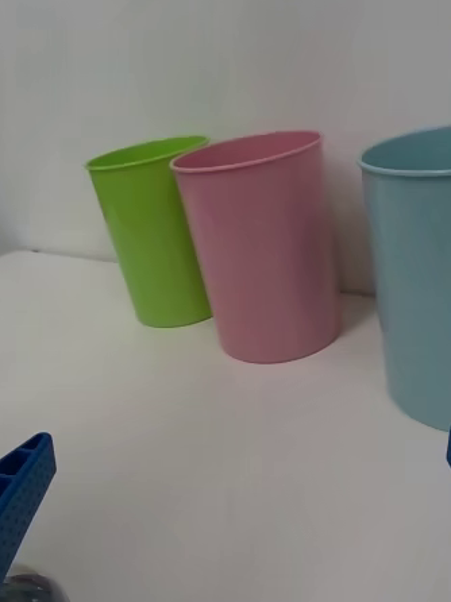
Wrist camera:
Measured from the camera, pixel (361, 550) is 0.355 metres away.
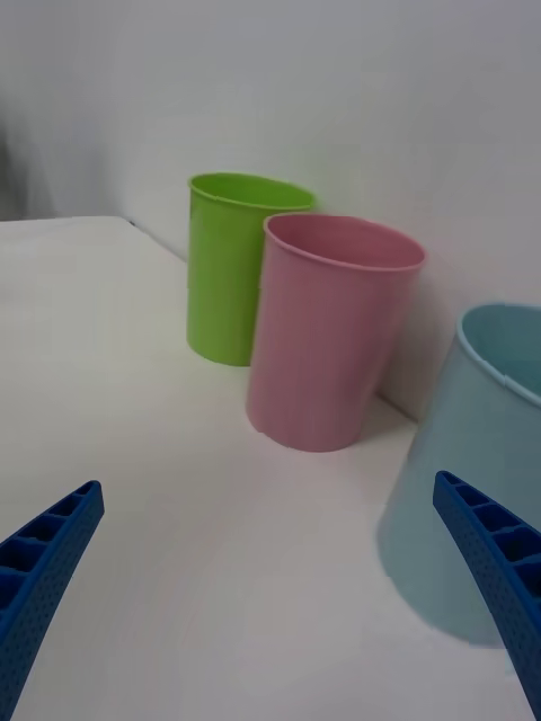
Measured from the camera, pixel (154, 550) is 0.371 metres away.
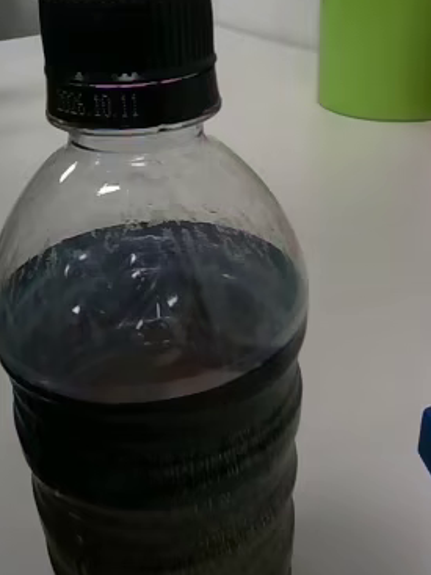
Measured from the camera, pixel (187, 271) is 0.109 metres away.
